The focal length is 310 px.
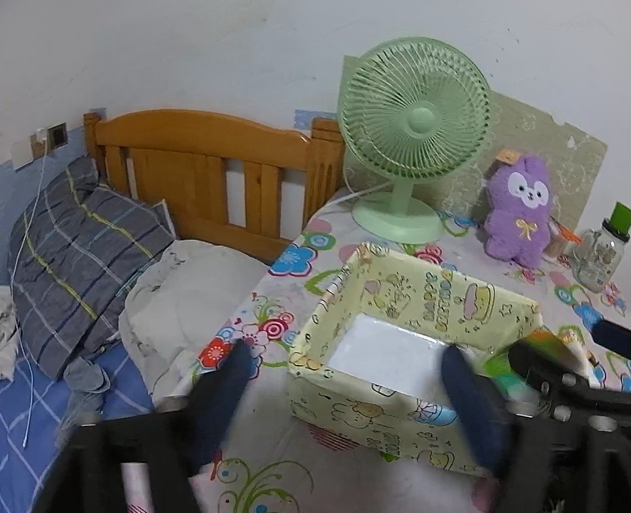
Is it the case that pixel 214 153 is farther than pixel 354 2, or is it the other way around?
pixel 214 153

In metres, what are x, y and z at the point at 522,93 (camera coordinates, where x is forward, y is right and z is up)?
(0.413, 0.370, 0.303)

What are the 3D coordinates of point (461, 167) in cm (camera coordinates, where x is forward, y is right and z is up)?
(37.6, 19.7, 12.4)

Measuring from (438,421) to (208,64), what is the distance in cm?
76.8

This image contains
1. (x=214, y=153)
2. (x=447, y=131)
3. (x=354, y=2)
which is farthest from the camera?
(x=214, y=153)

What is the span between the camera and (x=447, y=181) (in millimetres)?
558

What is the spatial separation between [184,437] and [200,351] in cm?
33.8

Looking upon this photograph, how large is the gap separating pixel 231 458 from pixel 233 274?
0.329m

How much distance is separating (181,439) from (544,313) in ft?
1.536

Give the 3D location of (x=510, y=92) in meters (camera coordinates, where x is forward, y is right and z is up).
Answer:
(0.421, 0.348, 0.303)

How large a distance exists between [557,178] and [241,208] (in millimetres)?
725

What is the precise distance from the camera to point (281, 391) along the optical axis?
250 mm

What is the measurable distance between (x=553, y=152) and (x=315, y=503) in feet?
2.141

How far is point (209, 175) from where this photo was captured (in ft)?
2.346

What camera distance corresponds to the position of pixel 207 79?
1.994 ft

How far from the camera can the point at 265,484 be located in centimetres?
18.0

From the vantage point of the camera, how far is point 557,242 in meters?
0.448

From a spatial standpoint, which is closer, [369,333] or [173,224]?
[369,333]

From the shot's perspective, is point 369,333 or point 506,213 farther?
point 506,213

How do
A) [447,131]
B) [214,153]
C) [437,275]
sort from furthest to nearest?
[214,153] > [447,131] > [437,275]

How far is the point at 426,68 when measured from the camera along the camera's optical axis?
0.996 ft

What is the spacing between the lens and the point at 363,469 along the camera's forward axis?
0.638 ft

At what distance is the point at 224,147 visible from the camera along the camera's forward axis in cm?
65.6
